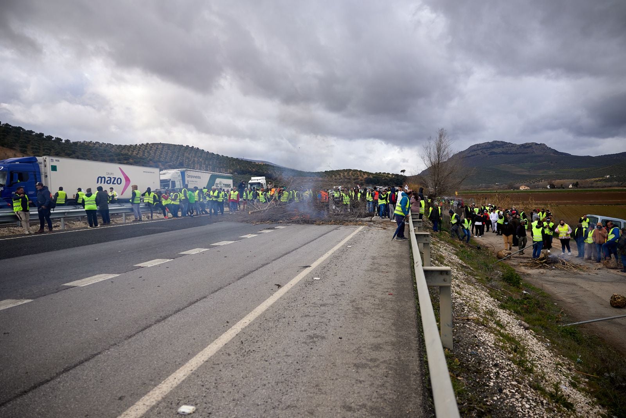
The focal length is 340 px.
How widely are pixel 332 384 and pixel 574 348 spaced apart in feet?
21.1

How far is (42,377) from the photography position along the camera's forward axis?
2938 mm

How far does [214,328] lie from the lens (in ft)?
12.9

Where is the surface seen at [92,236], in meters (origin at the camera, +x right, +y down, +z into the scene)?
(-7.76, 0.95, 11.95)

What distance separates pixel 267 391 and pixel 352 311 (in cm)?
205

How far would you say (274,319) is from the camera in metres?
4.21

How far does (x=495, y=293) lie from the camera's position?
29.9 ft

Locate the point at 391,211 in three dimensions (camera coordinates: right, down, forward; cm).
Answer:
(428, 15, 1848)

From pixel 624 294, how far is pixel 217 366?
46.4 feet

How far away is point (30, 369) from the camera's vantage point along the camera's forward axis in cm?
309

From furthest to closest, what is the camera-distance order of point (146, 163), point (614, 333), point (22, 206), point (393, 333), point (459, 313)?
point (146, 163) > point (22, 206) > point (614, 333) > point (459, 313) > point (393, 333)

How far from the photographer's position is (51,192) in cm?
1912

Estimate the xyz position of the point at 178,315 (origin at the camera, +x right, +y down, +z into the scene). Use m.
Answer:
(-1.73, 1.36, 4.38)

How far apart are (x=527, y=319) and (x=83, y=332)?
850 cm

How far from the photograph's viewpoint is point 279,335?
378 centimetres

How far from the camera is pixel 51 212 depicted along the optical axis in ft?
46.7

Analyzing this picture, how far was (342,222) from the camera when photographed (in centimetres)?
1677

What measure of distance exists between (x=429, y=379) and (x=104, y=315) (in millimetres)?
3970

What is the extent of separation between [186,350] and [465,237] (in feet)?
64.6

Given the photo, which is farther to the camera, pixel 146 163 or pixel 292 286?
pixel 146 163

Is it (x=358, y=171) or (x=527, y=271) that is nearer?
(x=527, y=271)

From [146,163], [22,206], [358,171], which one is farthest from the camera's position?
[358,171]

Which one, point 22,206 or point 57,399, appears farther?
point 22,206
